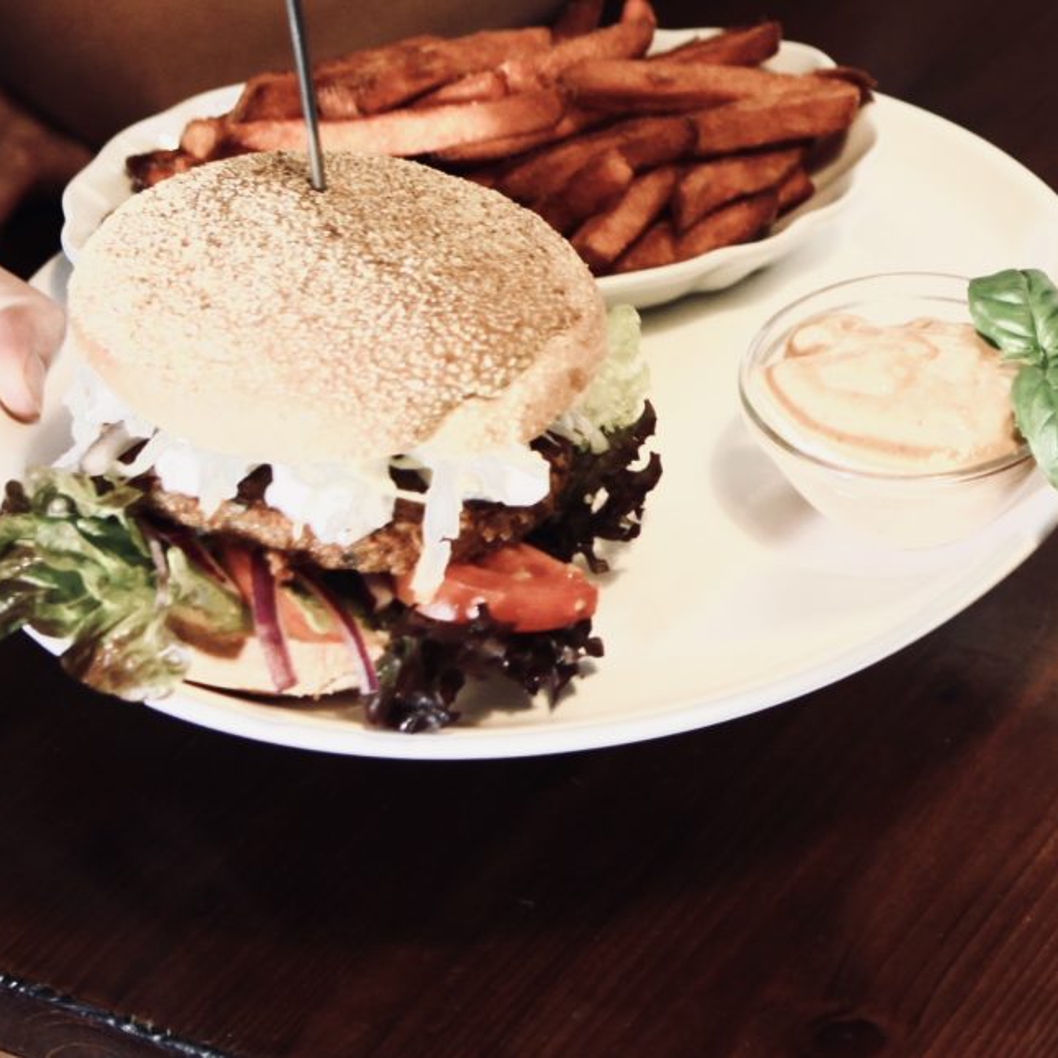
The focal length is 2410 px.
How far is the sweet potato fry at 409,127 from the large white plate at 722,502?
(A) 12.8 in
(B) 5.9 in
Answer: (B) 5.9 in
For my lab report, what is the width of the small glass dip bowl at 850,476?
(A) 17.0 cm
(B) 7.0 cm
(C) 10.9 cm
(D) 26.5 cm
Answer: (B) 7.0 cm
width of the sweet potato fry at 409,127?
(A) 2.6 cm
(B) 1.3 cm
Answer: (B) 1.3 cm
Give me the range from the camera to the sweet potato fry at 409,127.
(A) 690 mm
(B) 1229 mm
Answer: (A) 690 mm
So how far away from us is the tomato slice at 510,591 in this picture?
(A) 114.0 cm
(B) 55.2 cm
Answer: (B) 55.2 cm
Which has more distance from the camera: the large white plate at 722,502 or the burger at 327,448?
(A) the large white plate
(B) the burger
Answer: (A) the large white plate
